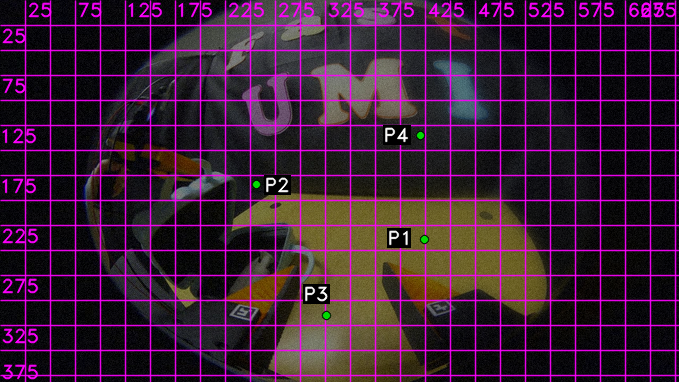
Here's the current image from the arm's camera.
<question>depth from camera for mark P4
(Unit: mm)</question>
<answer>564</answer>
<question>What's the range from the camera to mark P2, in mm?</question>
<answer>952</answer>
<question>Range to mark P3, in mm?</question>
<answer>274</answer>
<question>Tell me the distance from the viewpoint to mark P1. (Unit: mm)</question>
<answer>452</answer>
